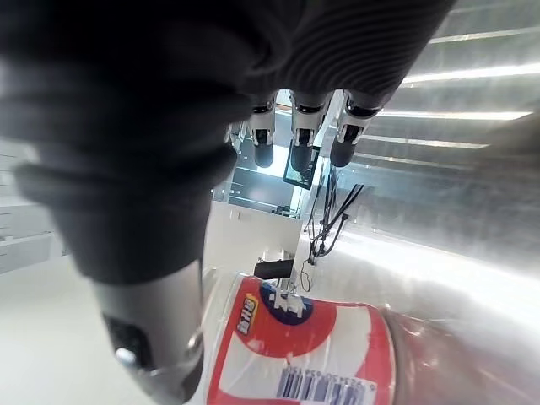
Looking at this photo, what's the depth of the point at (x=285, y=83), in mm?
79 mm, roughly.
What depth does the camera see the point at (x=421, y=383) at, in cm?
Approximately 9.3 cm.
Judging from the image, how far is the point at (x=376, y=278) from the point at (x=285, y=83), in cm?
My estimate is 12.8 cm.
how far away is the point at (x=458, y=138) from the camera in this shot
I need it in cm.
11.2 cm, roughly.
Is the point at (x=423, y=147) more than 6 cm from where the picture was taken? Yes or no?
Yes
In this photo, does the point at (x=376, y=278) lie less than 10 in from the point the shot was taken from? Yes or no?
Yes
